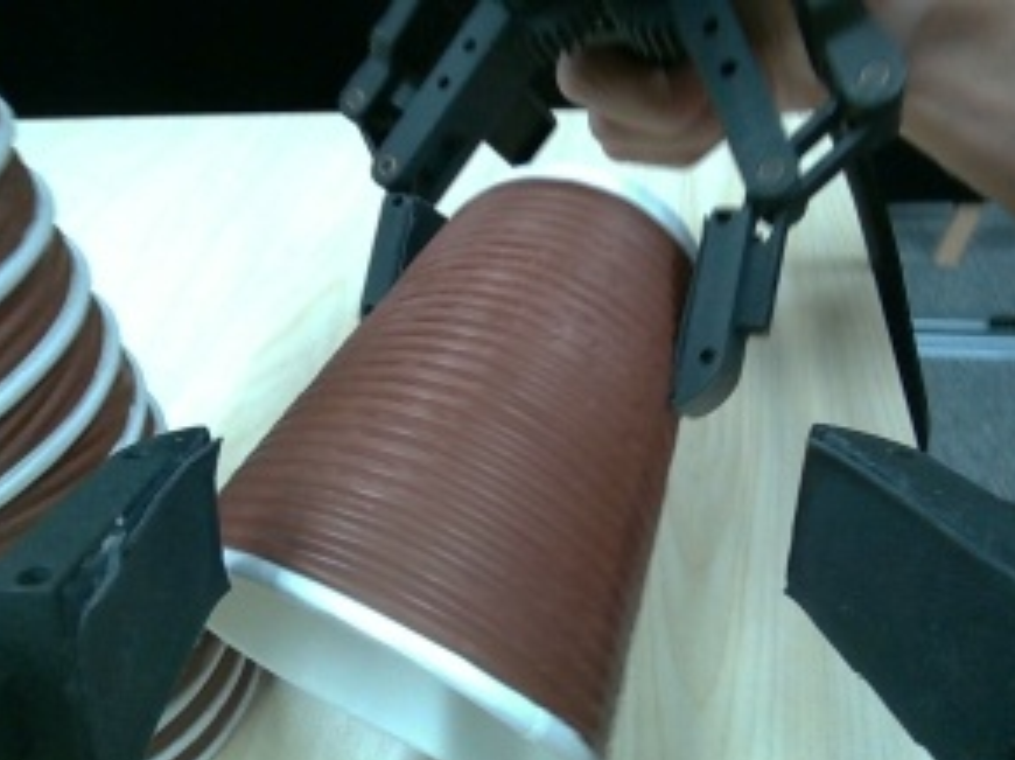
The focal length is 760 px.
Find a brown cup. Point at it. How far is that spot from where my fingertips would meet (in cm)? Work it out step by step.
Where the fingertips would meet: pixel (495, 471), depth ≈ 11.4 cm
Brown cup: pixel (442, 499), depth ≈ 11.2 cm
Ahead = object depth − fingertip depth = 11.2 − 11.4 = -0.2 cm
Right of the fingertips ≈ -0.8 cm
Down from the fingertips ≈ 0.4 cm
Straight-line distance = √(ahead² + right² + down²) = √((-0.2)² + (-0.8)² + 0.4²) = 0.9 cm
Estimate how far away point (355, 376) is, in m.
0.135
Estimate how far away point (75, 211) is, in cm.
46.3
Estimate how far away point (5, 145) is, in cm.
12.5
